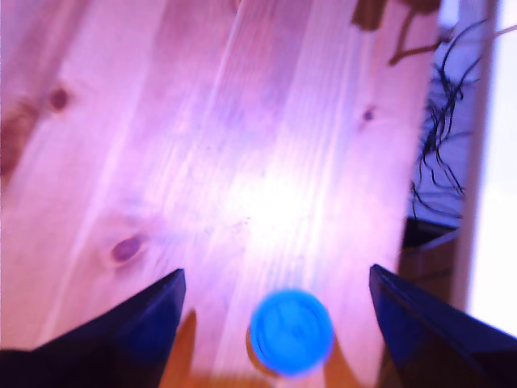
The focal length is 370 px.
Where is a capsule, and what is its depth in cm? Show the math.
Pixel: (291, 331)
Endpoints: (251, 343), (330, 319)
Apparent span = sqrt((330 - 251)^2 + (343 - 319)^2) = 83 px
True span ≈ 3.6 cm
Distance from the camera = focal length * true span / apparent span = 370 * 3.6 / 83 = 16.0 cm
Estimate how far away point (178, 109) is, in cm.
22.4
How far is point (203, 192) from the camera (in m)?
0.21
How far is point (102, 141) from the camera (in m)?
0.22
